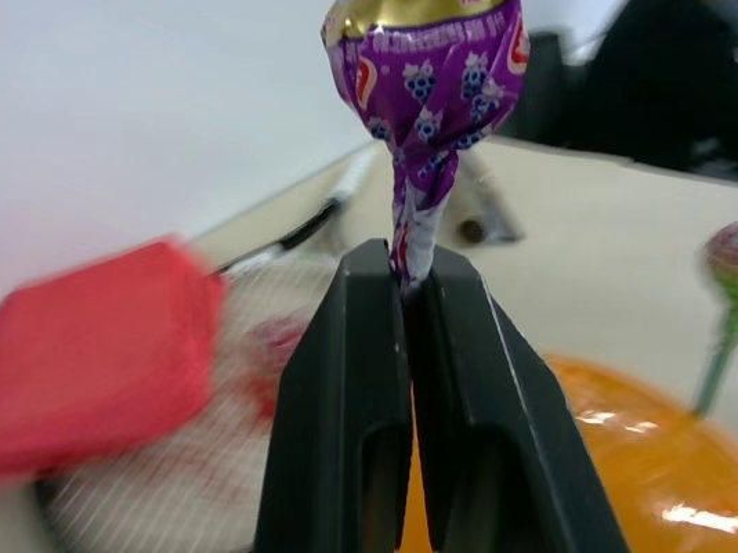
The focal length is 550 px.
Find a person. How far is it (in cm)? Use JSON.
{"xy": [708, 43], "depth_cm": 90.9}
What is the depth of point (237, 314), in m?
0.512
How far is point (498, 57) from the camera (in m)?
0.072
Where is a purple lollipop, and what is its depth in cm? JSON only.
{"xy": [424, 43], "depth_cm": 7.0}
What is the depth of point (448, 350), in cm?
6.6
